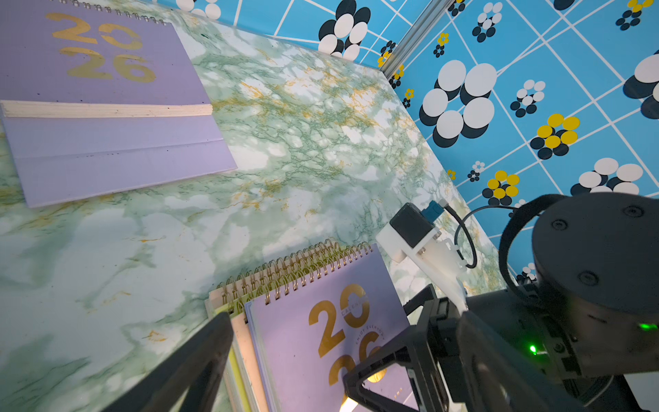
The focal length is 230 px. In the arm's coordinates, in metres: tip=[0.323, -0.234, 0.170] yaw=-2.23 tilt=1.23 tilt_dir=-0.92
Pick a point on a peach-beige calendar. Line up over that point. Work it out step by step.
Peach-beige calendar: pixel (249, 352)
Going straight down, the gripper lands at: (256, 352)
Offset right in the image ≈ -0.004 m
Offset up in the image ≈ 0.000 m
Image right, in the arm's axes = (cos(yaw), sin(yaw)) = (cos(-2.23), sin(-2.23)) = (-0.612, -0.790)
Image up, in the arm's axes = (-sin(yaw), cos(yaw)) = (0.790, -0.612)
Move = offset right × image right + offset up × image up = -0.004 × (-0.612, -0.790) + 0.000 × (0.790, -0.612) = (0.002, 0.003) m
Target = tip + move = (0.323, -0.234) + (0.002, 0.003) = (0.325, -0.231) m
Length of the move = √(0.002² + 0.003²) = 0.004 m
Lined up before the move (within 0.02 m)? 0.004 < 0.02, so yes
